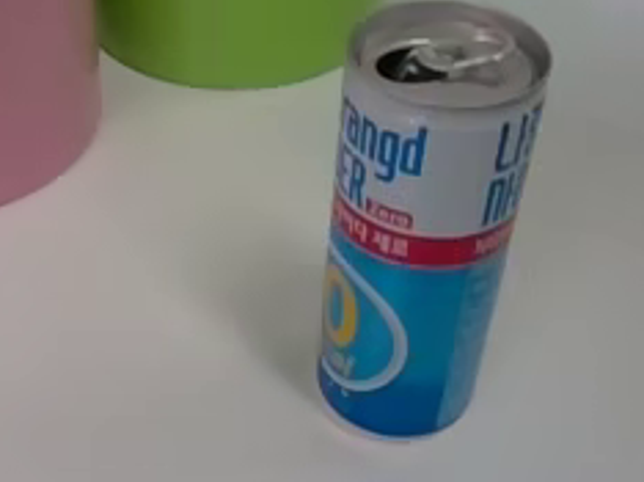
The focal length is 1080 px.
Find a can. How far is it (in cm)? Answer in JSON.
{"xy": [427, 218], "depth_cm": 28.6}
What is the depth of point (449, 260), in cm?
29.5
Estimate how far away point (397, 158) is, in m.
0.277
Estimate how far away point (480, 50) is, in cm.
28.1
